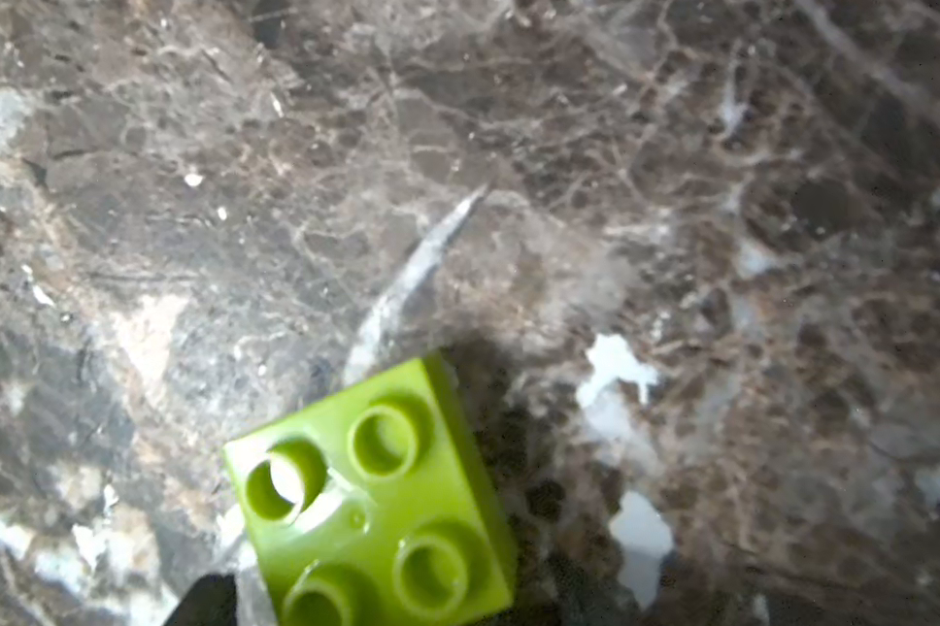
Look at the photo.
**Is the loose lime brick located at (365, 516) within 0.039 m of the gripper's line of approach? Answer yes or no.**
Yes

